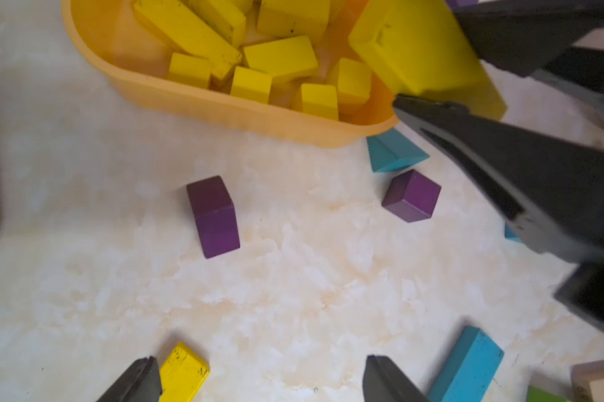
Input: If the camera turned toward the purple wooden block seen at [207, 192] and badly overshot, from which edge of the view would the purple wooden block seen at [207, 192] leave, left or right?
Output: right
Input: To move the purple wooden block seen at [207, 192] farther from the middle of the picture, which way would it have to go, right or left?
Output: left
